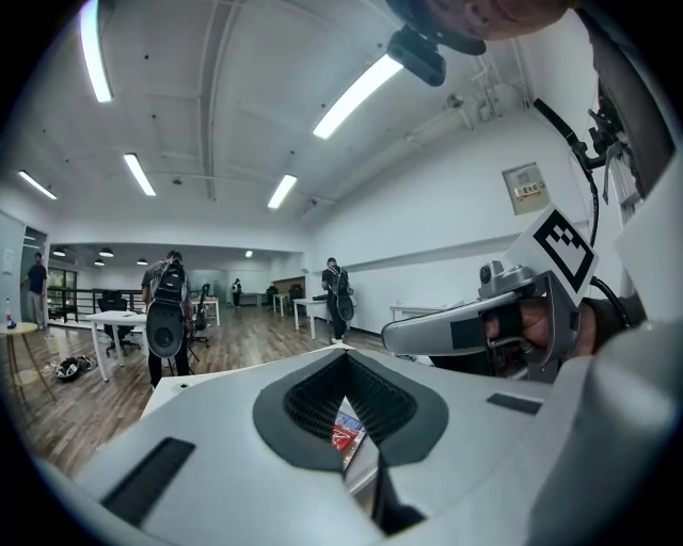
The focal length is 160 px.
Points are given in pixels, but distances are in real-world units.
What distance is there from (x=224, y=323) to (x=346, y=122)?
17.690ft

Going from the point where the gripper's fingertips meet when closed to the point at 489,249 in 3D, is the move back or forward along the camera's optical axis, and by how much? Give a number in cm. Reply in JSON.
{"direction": "forward", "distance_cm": 144.1}

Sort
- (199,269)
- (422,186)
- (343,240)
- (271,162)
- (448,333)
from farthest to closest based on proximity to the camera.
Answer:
(199,269) → (343,240) → (271,162) → (422,186) → (448,333)

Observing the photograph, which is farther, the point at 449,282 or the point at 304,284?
the point at 304,284

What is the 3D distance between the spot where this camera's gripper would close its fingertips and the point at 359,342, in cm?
289.8

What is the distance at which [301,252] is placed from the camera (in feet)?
15.28

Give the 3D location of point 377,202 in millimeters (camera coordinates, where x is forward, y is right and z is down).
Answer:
(2790, 585, -1226)

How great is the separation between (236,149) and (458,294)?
4.15 m

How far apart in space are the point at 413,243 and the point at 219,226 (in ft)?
14.20

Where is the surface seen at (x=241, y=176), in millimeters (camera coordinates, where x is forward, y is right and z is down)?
(2777, -2164, -1949)

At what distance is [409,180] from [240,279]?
600.1 centimetres

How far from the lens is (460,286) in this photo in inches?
72.59

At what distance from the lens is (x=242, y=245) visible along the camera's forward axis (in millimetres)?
3700

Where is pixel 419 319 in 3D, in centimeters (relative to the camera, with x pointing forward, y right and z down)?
(10.9, 5.4, 3.7)

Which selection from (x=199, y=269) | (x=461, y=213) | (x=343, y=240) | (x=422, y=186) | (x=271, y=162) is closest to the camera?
(x=461, y=213)

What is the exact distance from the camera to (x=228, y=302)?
16.743 ft

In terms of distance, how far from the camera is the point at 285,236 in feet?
14.38

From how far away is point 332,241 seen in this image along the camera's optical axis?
3.88m

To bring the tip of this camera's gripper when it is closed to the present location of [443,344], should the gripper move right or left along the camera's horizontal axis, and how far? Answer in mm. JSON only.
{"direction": "right", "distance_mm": 59}

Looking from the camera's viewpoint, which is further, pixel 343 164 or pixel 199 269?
pixel 199 269

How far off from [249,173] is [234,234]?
63.30 inches

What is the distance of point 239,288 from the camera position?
5239 millimetres

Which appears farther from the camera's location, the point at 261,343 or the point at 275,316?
the point at 275,316

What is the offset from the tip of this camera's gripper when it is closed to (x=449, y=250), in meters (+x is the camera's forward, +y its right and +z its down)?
(1.843, 1.403, -0.312)

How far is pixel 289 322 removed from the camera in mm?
4292

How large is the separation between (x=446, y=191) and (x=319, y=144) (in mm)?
2068

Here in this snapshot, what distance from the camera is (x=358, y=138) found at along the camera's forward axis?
2118mm
